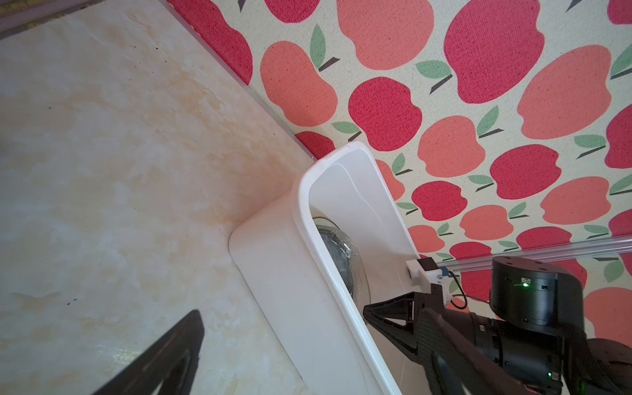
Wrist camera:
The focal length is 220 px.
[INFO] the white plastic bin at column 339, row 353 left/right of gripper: Right
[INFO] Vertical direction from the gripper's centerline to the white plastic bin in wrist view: Down
